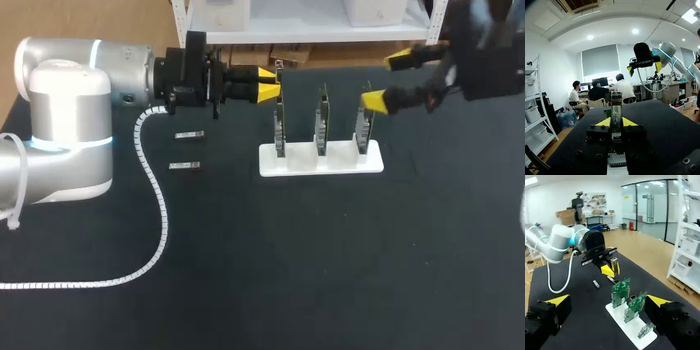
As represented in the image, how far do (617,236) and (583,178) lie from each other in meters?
3.051

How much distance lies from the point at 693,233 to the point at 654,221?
236.8cm

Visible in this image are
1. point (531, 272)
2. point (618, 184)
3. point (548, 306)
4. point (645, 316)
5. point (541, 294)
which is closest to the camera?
point (548, 306)

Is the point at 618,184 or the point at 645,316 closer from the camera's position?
the point at 645,316

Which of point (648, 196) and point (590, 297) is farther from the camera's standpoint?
point (648, 196)

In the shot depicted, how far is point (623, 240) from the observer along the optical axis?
3315mm

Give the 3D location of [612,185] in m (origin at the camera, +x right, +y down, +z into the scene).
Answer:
(-0.003, -3.774, 3.958)

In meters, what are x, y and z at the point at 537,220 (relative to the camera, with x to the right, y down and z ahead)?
(-2.937, -1.642, 3.002)

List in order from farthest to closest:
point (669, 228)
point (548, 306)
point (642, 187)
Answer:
point (642, 187)
point (669, 228)
point (548, 306)

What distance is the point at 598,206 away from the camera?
420.4 cm

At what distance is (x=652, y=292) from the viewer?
1.478 feet

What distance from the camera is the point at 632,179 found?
133.22 inches

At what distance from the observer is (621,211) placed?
490.0cm

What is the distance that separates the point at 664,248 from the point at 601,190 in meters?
3.732

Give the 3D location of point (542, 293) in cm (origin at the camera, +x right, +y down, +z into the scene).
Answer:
(-36.3, 16.2, 42.4)

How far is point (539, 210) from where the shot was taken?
2.857 metres

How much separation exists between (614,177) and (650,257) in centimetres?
440.5

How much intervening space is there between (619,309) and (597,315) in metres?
0.089

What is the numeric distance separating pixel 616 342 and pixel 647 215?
428.2 centimetres

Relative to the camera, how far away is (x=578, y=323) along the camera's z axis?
317mm

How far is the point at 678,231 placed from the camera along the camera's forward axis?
4.041ft

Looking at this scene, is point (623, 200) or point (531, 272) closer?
point (531, 272)

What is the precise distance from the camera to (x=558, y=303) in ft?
0.258
